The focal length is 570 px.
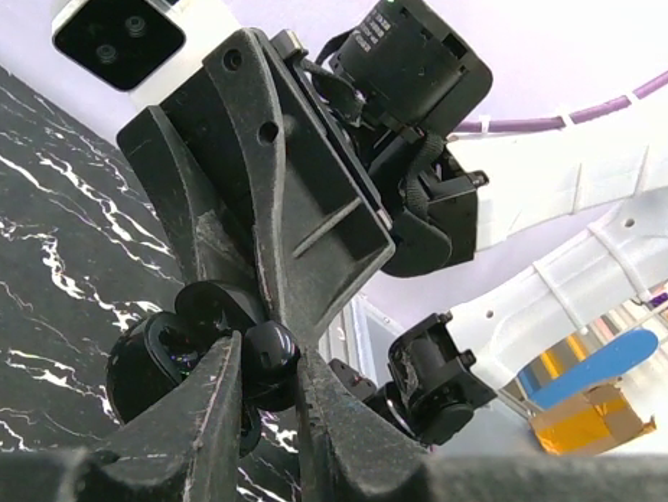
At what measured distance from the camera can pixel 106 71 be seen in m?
0.236

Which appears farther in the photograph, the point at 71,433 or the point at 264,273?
the point at 71,433

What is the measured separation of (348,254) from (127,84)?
0.407 ft

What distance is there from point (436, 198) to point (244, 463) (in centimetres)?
24.5

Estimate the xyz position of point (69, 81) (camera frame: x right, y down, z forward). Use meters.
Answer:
(-0.291, -0.187, 0.607)

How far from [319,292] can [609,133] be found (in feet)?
0.827

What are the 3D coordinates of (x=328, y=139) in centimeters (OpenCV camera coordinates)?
(-0.3, -4.4, 23.0)

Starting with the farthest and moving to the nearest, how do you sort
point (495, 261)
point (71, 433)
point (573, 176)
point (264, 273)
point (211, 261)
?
point (495, 261), point (573, 176), point (71, 433), point (211, 261), point (264, 273)

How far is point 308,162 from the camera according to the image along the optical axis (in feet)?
0.712

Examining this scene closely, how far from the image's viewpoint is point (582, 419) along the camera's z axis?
2.875 ft

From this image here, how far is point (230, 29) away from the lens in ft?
0.798

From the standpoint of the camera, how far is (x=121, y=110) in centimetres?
63.0

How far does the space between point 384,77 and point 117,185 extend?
1.209 feet

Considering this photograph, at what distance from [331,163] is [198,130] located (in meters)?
0.057

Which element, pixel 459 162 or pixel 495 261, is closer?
pixel 459 162

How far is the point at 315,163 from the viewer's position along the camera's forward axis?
0.217 m

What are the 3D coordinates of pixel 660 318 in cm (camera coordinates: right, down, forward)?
(142.8, 30.0, 261.3)

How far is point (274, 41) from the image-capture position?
22.3cm

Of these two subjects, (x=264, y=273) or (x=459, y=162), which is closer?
(x=264, y=273)

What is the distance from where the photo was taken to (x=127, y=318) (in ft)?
1.432

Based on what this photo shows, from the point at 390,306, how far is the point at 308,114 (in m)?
0.628

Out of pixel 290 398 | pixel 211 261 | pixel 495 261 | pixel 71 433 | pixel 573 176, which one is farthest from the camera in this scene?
pixel 495 261

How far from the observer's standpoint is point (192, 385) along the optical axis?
10.6 cm
